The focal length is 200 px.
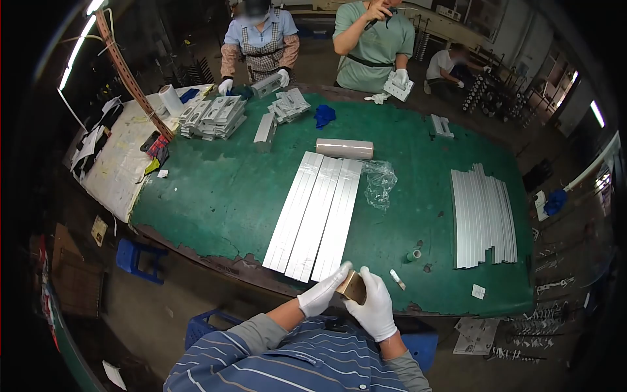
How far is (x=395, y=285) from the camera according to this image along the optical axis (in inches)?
25.62

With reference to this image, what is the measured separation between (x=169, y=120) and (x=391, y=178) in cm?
134.9

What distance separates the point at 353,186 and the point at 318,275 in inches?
13.75

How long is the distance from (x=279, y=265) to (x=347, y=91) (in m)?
0.987

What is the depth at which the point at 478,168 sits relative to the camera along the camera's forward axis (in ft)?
2.713

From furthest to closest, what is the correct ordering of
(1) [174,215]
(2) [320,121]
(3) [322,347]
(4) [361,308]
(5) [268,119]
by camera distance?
(2) [320,121]
(5) [268,119]
(1) [174,215]
(4) [361,308]
(3) [322,347]

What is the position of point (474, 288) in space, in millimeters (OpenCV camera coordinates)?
(647, 382, 606)

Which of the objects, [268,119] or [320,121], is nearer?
[268,119]

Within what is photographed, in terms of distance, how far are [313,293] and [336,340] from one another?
0.115 meters

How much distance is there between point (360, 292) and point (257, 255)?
43.5cm

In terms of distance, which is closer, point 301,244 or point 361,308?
point 361,308

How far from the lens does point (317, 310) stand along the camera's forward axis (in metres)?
0.387

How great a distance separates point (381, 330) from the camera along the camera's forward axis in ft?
1.080

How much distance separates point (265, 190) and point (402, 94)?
82.0 centimetres

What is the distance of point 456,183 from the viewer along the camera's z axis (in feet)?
2.643

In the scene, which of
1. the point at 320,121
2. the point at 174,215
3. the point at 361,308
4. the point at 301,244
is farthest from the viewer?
the point at 320,121

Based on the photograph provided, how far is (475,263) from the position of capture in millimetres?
639

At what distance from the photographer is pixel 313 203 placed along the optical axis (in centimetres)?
72.2

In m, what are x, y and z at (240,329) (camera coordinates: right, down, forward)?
(-0.166, 0.262, 0.317)

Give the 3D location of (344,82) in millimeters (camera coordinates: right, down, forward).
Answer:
(121, -672, 1010)

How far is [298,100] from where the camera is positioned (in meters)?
0.907

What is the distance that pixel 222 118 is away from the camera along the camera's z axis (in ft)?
2.695

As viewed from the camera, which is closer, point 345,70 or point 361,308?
point 361,308
